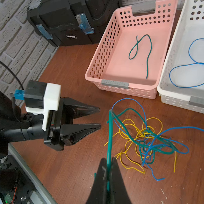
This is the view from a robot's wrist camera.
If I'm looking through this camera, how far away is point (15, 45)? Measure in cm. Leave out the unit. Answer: 57.0
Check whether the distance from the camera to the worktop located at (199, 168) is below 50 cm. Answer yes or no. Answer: Yes.
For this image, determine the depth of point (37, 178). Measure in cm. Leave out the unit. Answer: 38.7
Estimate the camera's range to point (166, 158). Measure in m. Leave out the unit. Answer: 0.254
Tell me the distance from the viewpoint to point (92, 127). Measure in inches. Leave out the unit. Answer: 9.0
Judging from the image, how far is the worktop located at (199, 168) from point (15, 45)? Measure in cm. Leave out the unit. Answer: 79.8
